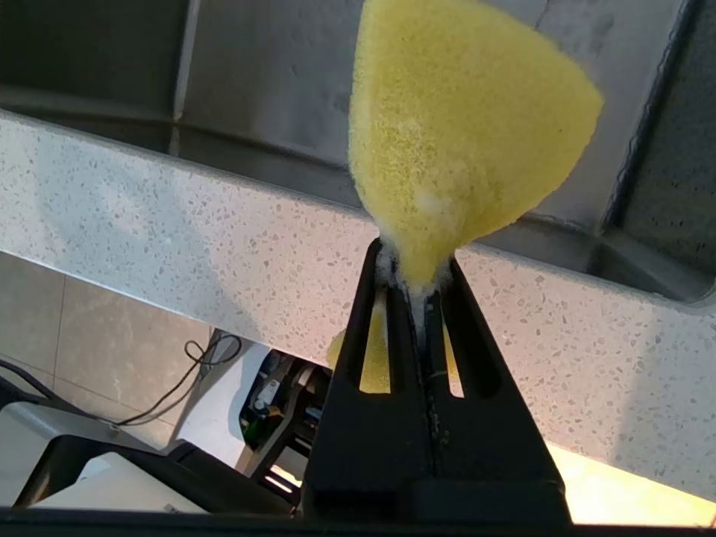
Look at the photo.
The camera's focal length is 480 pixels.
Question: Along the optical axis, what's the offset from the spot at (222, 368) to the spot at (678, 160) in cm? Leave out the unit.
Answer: -73.6

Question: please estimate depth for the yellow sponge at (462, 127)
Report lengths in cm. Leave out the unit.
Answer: 9.3

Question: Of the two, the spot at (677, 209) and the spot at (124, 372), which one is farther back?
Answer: spot at (124, 372)

